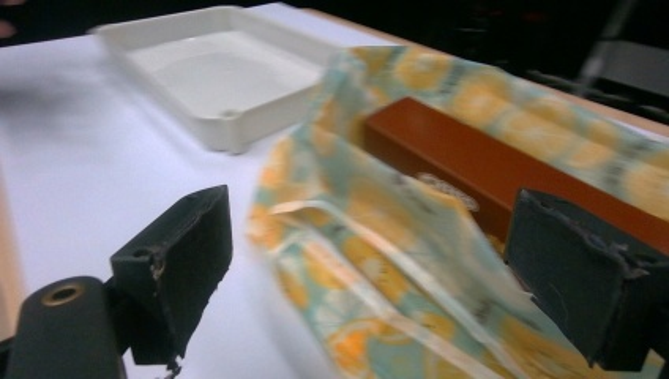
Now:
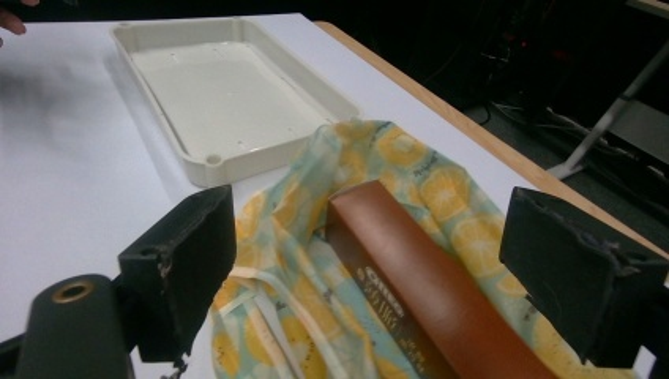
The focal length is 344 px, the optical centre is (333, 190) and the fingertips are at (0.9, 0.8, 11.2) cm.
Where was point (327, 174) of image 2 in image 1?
[356, 92]
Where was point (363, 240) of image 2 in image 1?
[413, 148]
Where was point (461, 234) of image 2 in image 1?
[512, 130]
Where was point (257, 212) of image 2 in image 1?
[289, 152]
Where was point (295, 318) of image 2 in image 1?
[357, 237]
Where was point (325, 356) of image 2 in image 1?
[402, 265]
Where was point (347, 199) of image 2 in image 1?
[383, 116]
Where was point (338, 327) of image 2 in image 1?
[410, 232]
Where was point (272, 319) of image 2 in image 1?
[329, 248]
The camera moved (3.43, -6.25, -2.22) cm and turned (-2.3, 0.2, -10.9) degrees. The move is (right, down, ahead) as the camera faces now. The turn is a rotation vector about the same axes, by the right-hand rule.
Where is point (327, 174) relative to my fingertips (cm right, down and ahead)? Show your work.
In image 1: (356, 92)
Lens distortion: small
Corrected for the turn = (356, 92) rotated by (2.3, -0.2, 10.9) degrees = (375, 83)
Disparity in y = 83 - 174 = -91 px
Pixels from centre = 83 - 190 = -107 px
Depth = (focal length · move down - pixels from centre · move ahead) / disparity = (344 · (-6.25) - (-107) · (-2.22)) / (-91) = (-2150 - 237.54) / (-91) = -2387.54 / (-91) = 26.2 cm
Right of the camera = (x - centre x) · depth / focal length = (327 - 333) · 26.2 / 344 = -0.5 cm
Down from the camera = (y - centre y) · depth / focal length = (174 - 190) · 26.2 / 344 = -1.2 cm
From the fingertips = (right, down, depth) - fingertips = (-0.5, -1.2, 26.2) - (0.9, 0.8, 11.2) = (-1.4, -2.0, 15.0) cm
Between the fingers? no
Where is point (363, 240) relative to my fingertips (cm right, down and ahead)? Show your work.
In image 1: (413, 148)
Lens distortion: small
Corrected for the turn = (413, 148) rotated by (2.3, -0.2, 10.9) degrees = (420, 150)
Disparity in y = 150 - 240 = -90 px
Pixels from centre = 150 - 190 = -40 px
Depth = (focal length · move down - pixels from centre · move ahead) / disparity = (344 · (-6.25) - (-40) · (-2.22)) / (-90) = (-2150 - 88.8) / (-90) = -2238.8 / (-90) = 24.9 cm
Right of the camera = (x - centre x) · depth / focal length = (363 - 333) · 24.9 / 344 = 2.2 cm
Down from the camera = (y - centre y) · depth / focal length = (240 - 190) · 24.9 / 344 = 3.6 cm
From the fingertips = (right, down, depth) - fingertips = (2.2, 3.6, 24.9) - (0.9, 0.8, 11.2) = (1.3, 2.8, 13.7) cm
Between the fingers? no
